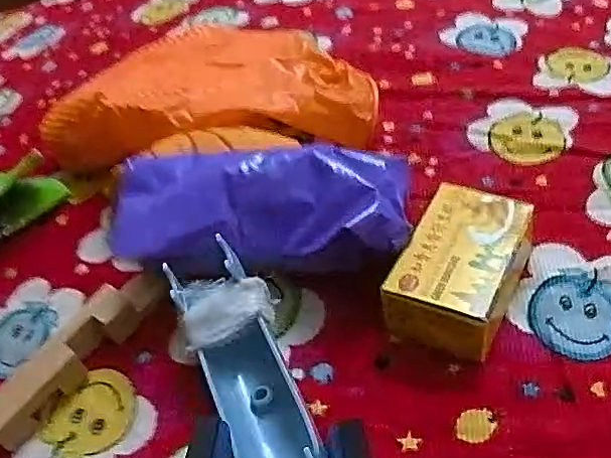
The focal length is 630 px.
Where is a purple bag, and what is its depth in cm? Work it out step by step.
Pixel: (263, 206)
Edge pixels: (111, 215), (408, 205)
Size in pixels = √((408 − 111)² + (215 − 205)²) = 297 px
True size ≈ 7.7 cm
Depth = focal length × true size / size in pixels = 630 × 7.7 / 297 = 16.3 cm
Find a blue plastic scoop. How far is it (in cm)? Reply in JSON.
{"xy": [253, 393], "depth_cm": 13.0}
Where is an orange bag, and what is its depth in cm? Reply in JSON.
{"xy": [207, 96], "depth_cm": 19.6}
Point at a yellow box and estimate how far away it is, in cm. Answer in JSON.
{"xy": [459, 267], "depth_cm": 14.2}
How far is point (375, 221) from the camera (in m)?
0.148
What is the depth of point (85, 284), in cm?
18.8
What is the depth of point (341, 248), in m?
0.153
